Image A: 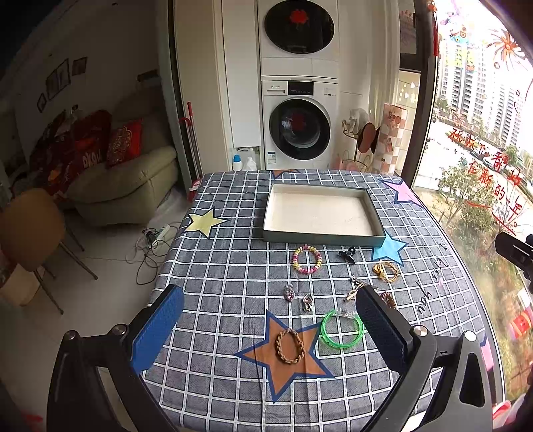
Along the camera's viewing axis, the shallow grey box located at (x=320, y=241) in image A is 17.8 in out.
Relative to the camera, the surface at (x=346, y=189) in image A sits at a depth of 23.0 in.
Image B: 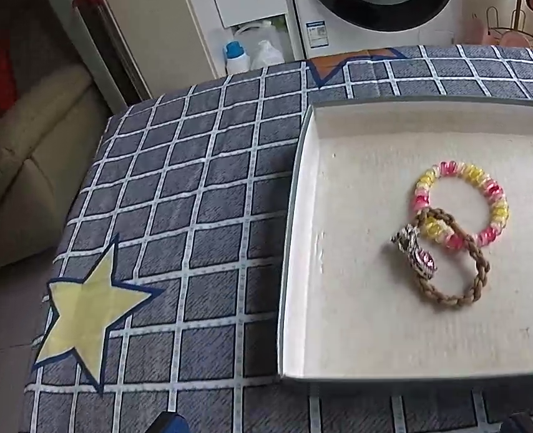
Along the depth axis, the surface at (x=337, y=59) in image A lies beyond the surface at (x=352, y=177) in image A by 15.5 in.
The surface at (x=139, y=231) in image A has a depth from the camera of 51.9 in.
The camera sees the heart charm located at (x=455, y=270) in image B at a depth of 7.9 in.
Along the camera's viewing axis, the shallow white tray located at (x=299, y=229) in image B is 9.1 in out.
